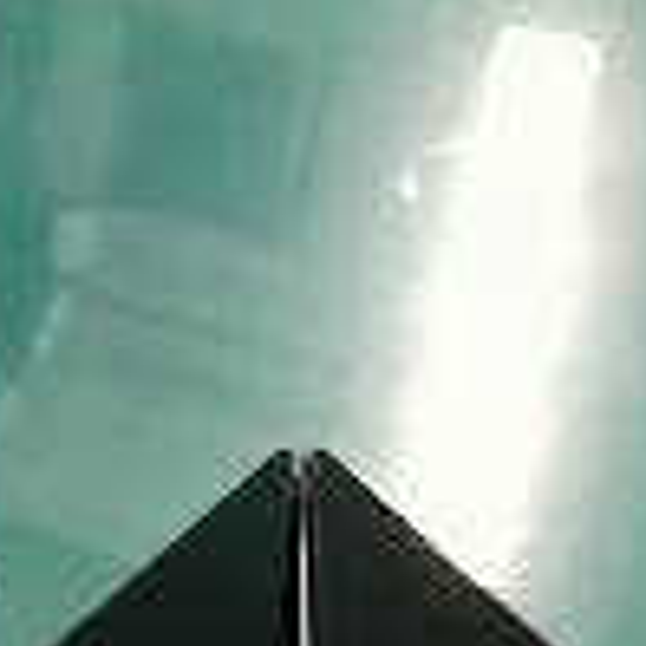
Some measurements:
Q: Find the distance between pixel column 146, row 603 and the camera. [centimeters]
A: 12.6 centimeters
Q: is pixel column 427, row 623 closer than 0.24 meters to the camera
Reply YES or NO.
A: YES
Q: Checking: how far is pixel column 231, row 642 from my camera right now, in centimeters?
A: 11.9 centimeters
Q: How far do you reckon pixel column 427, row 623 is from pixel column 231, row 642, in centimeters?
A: 1.6 centimeters
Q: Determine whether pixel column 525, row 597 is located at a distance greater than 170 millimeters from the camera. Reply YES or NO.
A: YES
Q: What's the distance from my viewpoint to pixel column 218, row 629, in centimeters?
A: 12.1 centimeters
